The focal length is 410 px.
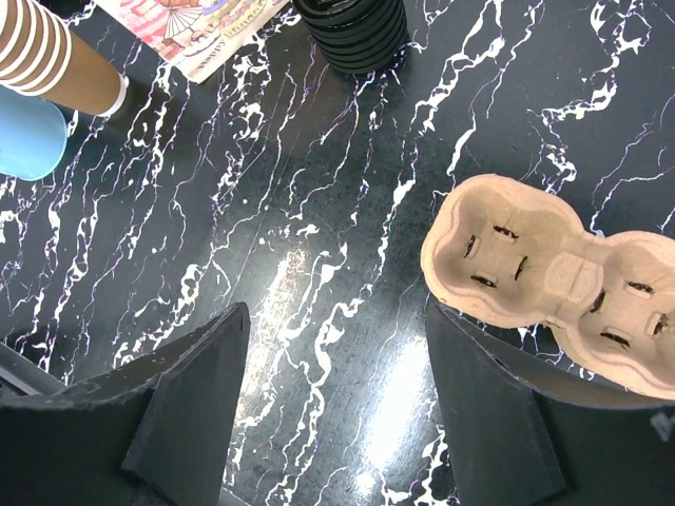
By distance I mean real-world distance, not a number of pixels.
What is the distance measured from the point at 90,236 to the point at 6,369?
20.8cm

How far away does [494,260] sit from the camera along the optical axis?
345 millimetres

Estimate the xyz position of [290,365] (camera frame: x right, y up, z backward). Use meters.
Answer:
(-0.052, -0.111, -0.424)

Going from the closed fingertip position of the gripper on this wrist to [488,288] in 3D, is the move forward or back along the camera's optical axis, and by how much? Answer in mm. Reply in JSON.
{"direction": "forward", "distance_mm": 180}

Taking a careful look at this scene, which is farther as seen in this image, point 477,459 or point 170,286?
point 170,286

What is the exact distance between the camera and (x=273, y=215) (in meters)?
0.440

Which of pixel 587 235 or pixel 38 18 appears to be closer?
pixel 587 235

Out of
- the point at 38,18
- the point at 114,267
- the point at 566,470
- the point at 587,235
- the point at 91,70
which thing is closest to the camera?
the point at 566,470

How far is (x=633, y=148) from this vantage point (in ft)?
1.167

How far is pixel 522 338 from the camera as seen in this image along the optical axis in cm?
36.8

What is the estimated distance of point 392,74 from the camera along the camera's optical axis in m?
0.417

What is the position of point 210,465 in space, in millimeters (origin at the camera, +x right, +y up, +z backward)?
(-33, -53, -104)

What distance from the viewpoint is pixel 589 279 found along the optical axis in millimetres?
290

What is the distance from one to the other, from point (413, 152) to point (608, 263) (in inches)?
7.68

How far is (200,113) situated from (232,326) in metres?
0.415

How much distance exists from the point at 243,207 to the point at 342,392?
22.1 cm

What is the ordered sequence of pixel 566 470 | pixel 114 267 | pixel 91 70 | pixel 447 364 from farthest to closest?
pixel 114 267 > pixel 91 70 > pixel 447 364 > pixel 566 470

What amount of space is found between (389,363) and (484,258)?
13.5 cm

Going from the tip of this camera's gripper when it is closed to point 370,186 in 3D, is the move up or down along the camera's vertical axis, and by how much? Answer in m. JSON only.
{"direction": "up", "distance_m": 0.091}

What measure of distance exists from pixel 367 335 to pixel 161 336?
237 millimetres

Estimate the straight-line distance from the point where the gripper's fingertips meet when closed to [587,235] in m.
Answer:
0.235

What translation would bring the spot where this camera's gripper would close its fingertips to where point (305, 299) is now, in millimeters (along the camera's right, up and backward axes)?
(-35, -24, -275)

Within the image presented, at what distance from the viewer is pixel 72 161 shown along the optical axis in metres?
0.518

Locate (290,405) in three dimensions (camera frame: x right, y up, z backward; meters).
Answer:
(-0.052, -0.151, -0.421)

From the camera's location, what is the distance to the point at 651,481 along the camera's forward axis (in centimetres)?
4.7

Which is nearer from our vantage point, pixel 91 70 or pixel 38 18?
pixel 38 18

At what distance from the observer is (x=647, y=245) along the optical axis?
28.6 cm
